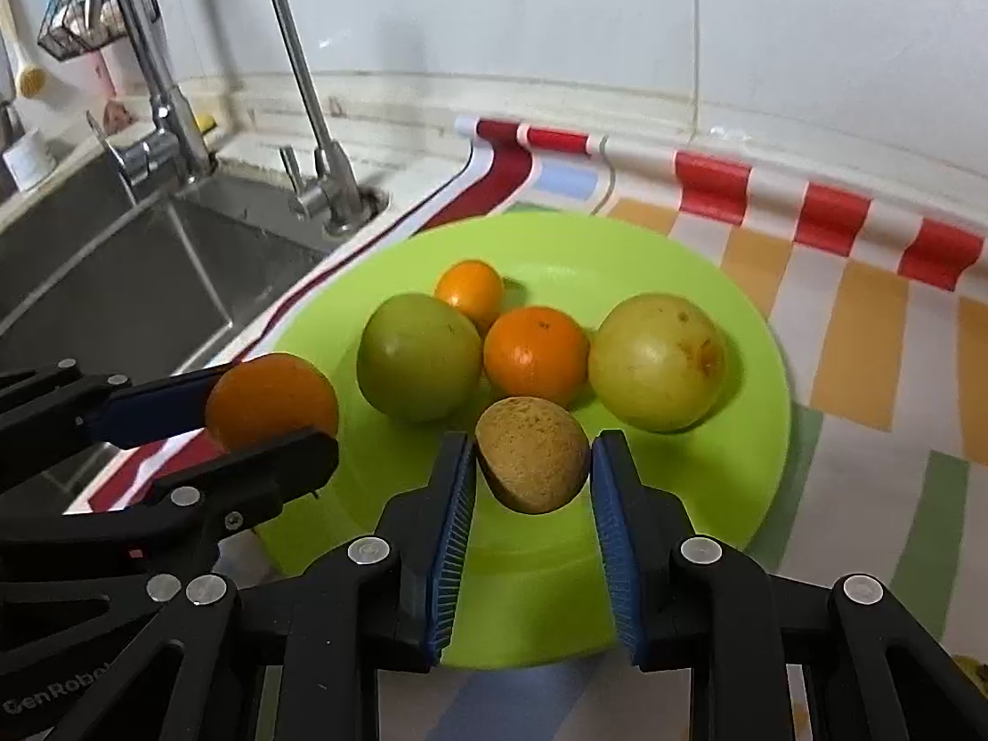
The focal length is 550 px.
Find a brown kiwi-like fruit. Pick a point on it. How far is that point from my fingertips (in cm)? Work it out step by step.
Where the fingertips would meet: at (537, 450), depth ≈ 12.9 cm
Brown kiwi-like fruit: at (534, 454), depth ≈ 11.6 cm
Ahead = object depth - fingertip depth = 11.6 - 12.9 = -1.3 cm
Right of the fingertips ≈ -0.1 cm
Down from the fingertips ≈ -0.3 cm
Straight-line distance = √(ahead² + right² + down²) = √((-1.3)² + (-0.1)² + (-0.3)²) = 1.3 cm
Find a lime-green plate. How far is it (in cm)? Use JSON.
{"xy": [739, 471], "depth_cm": 17.1}
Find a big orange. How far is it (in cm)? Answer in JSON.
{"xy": [271, 400], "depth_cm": 13.8}
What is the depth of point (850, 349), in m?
0.22
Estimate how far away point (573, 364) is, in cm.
19.7
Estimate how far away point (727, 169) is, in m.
0.28
